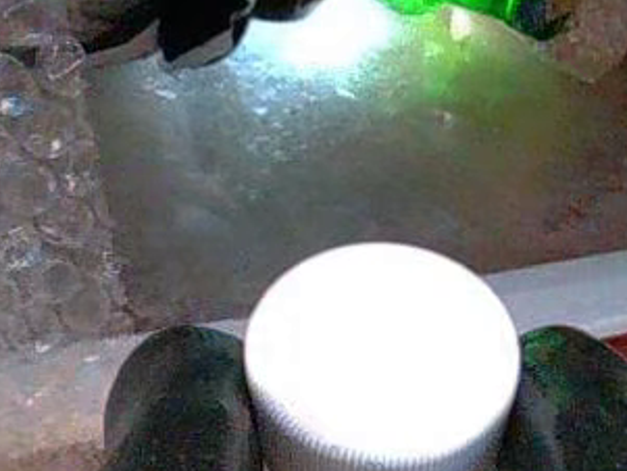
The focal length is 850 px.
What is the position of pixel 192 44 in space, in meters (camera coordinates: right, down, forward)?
(-0.054, -0.084, 0.387)

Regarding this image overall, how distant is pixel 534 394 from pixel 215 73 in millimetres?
361

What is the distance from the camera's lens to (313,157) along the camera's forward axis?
37.1cm

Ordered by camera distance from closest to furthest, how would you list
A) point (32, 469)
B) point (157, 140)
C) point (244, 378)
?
point (244, 378) → point (32, 469) → point (157, 140)

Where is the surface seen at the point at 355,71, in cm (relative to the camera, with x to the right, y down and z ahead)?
(2.1, -8.2, 43.5)

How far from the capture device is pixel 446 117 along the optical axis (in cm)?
40.3

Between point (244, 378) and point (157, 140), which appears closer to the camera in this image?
point (244, 378)

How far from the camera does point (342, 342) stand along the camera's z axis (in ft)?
0.289

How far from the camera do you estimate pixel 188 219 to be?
330mm

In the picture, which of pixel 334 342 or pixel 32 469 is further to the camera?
pixel 32 469

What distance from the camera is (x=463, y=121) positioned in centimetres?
40.2

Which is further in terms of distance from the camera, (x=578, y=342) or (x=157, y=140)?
(x=157, y=140)

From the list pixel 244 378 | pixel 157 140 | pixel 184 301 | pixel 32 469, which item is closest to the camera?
pixel 244 378

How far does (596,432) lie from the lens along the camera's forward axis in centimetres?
7.3

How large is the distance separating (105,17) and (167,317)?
16.2 centimetres

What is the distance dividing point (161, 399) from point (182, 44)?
0.327 meters

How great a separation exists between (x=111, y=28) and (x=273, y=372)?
0.326 metres

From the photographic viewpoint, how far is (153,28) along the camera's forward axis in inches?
15.34

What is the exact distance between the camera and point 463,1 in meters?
0.466

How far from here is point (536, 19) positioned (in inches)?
17.21

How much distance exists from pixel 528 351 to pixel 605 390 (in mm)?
13

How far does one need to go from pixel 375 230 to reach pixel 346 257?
0.759ft

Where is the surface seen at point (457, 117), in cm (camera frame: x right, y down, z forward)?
(6.7, -5.5, 40.4)
